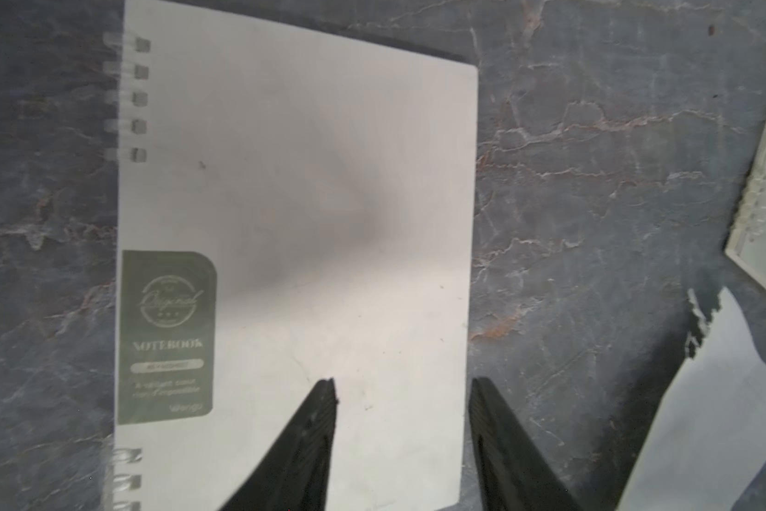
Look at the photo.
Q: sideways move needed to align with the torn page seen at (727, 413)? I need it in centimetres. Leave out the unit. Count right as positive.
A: +24.6
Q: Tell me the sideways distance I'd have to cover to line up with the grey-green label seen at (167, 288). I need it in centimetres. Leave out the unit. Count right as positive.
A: -9.6
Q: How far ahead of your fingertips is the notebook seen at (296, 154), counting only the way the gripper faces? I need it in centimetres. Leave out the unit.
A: 7.5
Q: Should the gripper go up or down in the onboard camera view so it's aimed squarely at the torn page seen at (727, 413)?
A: down
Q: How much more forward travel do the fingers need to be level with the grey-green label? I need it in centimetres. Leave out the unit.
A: 4.1
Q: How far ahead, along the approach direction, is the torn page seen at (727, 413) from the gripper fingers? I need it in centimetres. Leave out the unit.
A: 8.4
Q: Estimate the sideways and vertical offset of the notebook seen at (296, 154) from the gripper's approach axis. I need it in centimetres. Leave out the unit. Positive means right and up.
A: [-4.5, +5.2]
